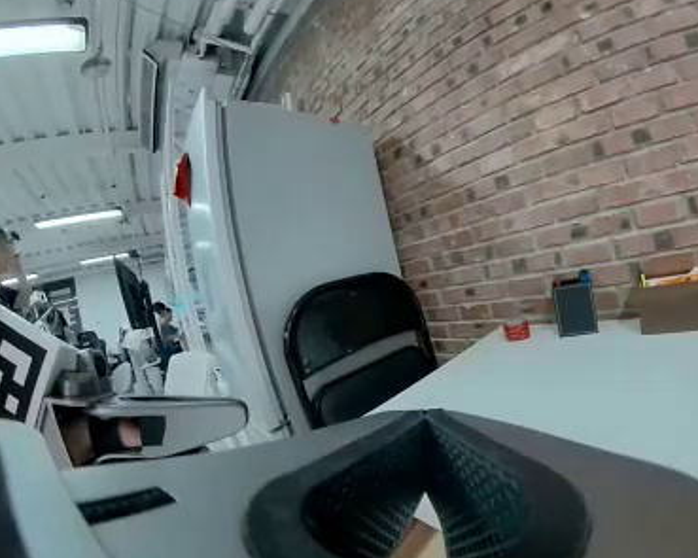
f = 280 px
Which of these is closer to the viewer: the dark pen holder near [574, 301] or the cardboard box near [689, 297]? Going with the cardboard box.
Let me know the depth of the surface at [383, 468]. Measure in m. It's roughly 0.081 m from the lens.
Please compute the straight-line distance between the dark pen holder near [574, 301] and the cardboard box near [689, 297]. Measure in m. approx 0.237 m
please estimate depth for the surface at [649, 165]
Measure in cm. It's 36.5 cm away.
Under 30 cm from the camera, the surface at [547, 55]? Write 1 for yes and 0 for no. 0
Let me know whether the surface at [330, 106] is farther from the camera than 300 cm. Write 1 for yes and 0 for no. 0
